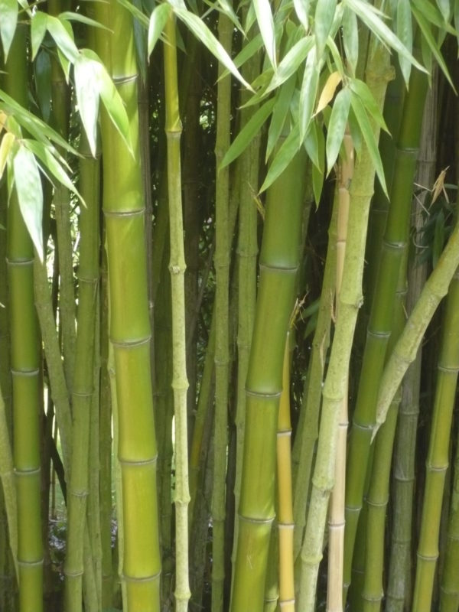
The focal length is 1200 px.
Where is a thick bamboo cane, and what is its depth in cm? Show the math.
Position in the image: (382, 305)
Edge pixels: (344, 584), (417, 72)
Size in pixels = sqrt((417 - 344)^2 + (584 - 72)^2) = 517 px
Real size ≈ 95.0 cm
Distance = focal length * real size / size in pixels = 1200 * 95.0 / 517 = 220.5 cm
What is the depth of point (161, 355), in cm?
260.7
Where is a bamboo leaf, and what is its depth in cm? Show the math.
Position in the image: (29, 195)
Edge pixels: (21, 147), (41, 260)
Size in pixels = sqrt((41 - 21)^2 + (260 - 147)^2) = 115 px
Real size ≈ 15.3 cm
Distance = focal length * real size / size in pixels = 1200 * 15.3 / 115 = 159.7 cm
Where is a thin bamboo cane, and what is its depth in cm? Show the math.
Position in the image: (177, 323)
Edge pixels: (168, 20), (182, 607)
Size in pixels = sqrt((182 - 168)^2 + (607 - 20)^2) = 587 px
Real size ≈ 96.4 cm
Distance = focal length * real size / size in pixels = 1200 * 96.4 / 587 = 197.1 cm
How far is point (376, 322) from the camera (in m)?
2.208
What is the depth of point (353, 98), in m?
1.714
